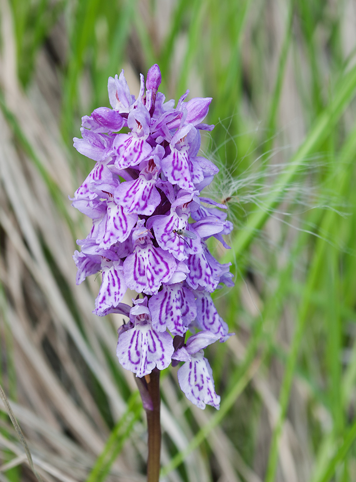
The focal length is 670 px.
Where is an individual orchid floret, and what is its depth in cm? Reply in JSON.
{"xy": [143, 343], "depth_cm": 14.2}
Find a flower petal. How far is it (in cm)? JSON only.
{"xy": [198, 381], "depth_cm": 14.6}
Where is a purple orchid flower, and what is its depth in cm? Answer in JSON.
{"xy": [153, 230], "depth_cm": 14.1}
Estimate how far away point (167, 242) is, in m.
0.138
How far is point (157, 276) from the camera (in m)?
0.137
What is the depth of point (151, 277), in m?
0.137
